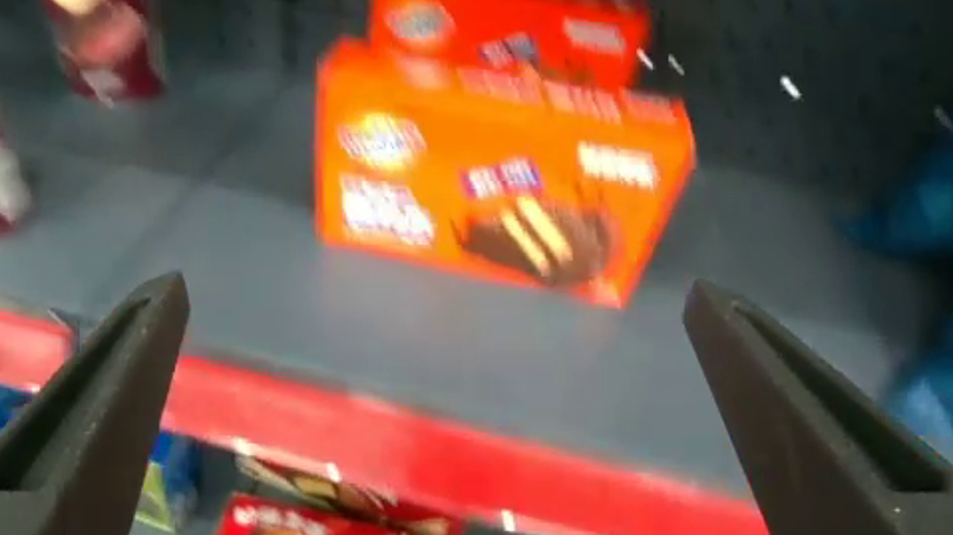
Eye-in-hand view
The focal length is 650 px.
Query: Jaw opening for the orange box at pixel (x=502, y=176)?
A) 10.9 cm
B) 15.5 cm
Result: A
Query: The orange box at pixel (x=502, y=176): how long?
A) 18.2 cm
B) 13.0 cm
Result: A
